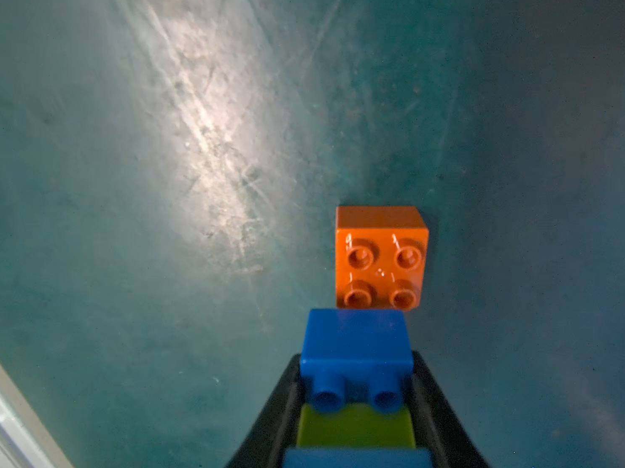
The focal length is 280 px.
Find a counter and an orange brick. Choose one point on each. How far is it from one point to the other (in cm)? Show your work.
Counter: pixel (120, 239), depth: about 11.4 cm
Orange brick: pixel (381, 256), depth: about 9.8 cm
Offset in the image plane: about 10.3 cm
Depth offset = 11.4 - 9.8 = 1.6 cm
Straight-line distance = sqrt(offset in the image plane^2 + depth offset^2) = sqrt(10.3^2 + 1.6^2) = 10.4 cm
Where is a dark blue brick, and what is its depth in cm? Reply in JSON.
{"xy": [354, 334], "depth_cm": 8.6}
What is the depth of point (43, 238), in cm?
11.3
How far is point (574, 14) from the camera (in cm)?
9.0
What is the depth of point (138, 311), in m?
0.127
